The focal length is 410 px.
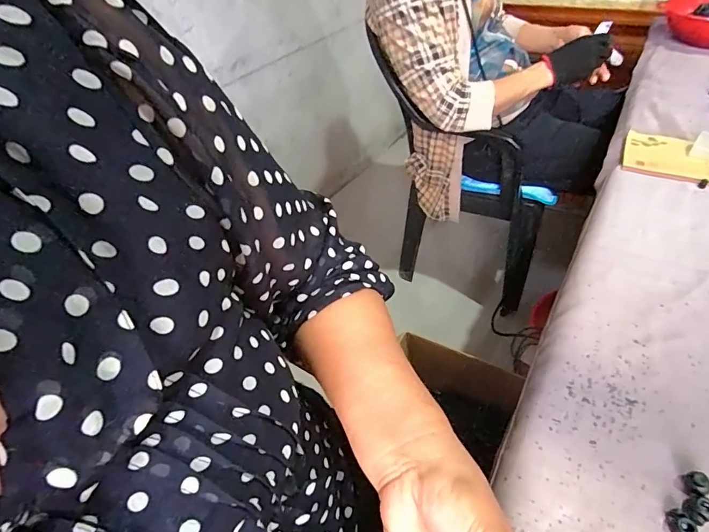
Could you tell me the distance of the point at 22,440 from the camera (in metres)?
0.139

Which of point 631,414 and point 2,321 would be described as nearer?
point 2,321

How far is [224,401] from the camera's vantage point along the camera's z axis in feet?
0.694

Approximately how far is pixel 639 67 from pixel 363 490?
103.2cm

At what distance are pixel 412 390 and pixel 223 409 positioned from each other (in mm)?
121

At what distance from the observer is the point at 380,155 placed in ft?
6.020

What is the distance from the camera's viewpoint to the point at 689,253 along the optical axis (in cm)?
44.0

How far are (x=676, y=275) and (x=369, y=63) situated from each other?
5.131 ft

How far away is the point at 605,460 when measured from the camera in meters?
0.295

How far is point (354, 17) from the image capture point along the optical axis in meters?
1.607

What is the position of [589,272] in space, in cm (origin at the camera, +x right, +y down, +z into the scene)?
(25.8, 0.7, 43.2)

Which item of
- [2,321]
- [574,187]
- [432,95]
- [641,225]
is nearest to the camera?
[2,321]

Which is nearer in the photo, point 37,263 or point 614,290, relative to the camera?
point 37,263

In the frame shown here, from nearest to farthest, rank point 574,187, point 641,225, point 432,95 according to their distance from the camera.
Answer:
1. point 641,225
2. point 432,95
3. point 574,187

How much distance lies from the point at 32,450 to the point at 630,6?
6.710 ft

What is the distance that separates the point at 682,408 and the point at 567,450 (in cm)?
10.8

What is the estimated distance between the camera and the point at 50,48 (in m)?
0.166

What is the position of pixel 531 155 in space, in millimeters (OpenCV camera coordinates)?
(399, -246, 911)

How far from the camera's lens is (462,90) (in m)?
0.762

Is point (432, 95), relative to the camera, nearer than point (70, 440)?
No

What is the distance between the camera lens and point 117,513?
18.0 cm

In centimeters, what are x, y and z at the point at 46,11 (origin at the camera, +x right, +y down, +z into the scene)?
(-11.1, -9.2, 16.7)

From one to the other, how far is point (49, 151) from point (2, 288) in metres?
0.050
